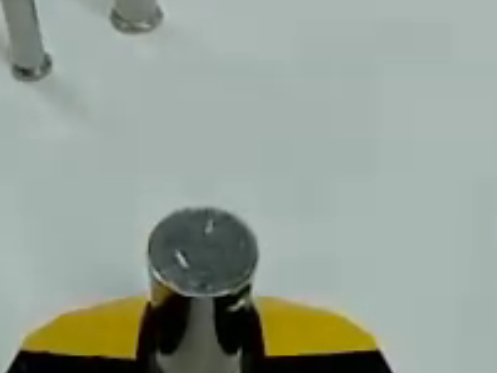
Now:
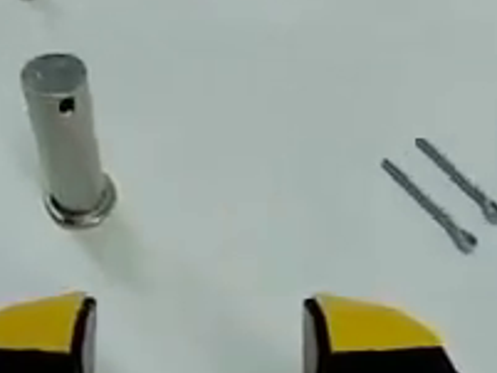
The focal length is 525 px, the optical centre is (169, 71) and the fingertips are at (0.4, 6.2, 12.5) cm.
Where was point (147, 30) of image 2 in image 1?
[190, 106]
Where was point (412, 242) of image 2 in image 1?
out of view
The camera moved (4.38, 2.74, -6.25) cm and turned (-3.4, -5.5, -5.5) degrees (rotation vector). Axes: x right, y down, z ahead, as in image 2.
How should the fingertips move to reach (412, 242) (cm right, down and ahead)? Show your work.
Same point in image 1: out of view, so can't triangulate
Depth by eye: about 17.2 cm
Right of the camera: about 9.0 cm
Down from the camera: about 6.3 cm
Offset = (right, down, depth) - fingertips = (9.0, 6.3, 17.2) - (0.4, 6.2, 12.5) = (8.6, 0.1, 4.7) cm
Between the fingers? no
